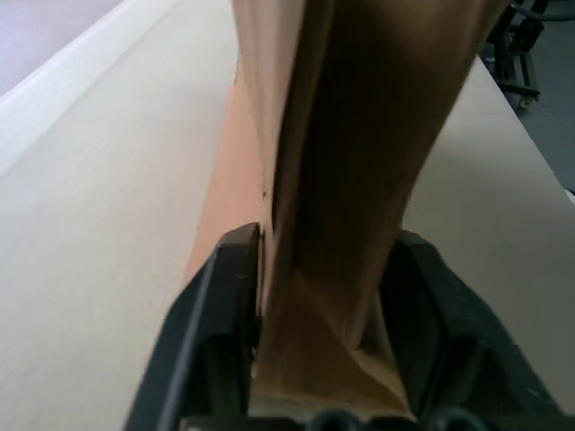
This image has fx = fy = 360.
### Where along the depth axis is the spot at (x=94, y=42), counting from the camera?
The camera sees the spot at (x=94, y=42) at a depth of 28.9 centimeters.

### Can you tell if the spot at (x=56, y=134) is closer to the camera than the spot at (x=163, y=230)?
No.

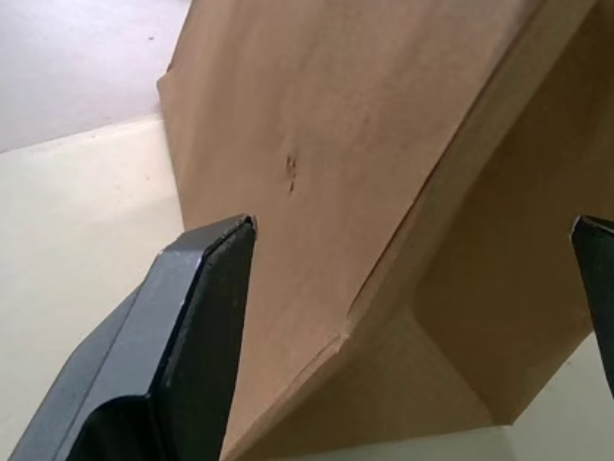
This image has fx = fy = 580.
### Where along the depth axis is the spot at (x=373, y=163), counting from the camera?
The camera sees the spot at (x=373, y=163) at a depth of 11.1 centimeters.

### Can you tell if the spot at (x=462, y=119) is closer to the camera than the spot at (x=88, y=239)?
Yes.

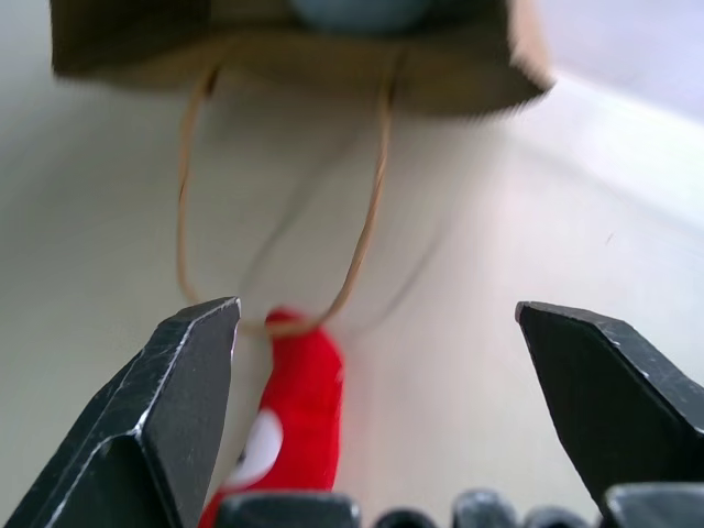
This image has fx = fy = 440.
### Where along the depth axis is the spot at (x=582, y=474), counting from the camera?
The camera sees the spot at (x=582, y=474) at a depth of 7.6 centimeters.

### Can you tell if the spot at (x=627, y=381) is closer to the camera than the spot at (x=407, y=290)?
Yes.

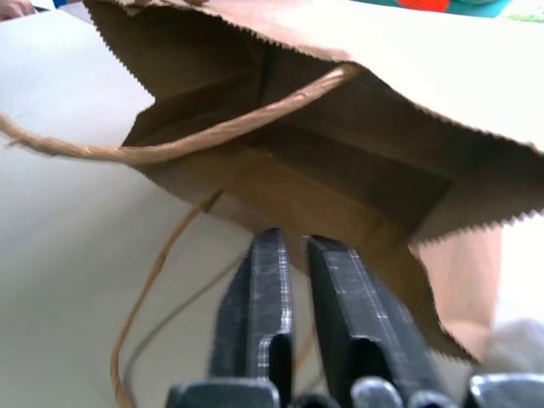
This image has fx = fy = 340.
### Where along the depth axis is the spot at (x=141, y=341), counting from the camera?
The camera sees the spot at (x=141, y=341) at a depth of 15.6 centimeters.

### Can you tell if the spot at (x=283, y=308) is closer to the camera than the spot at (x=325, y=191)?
Yes.

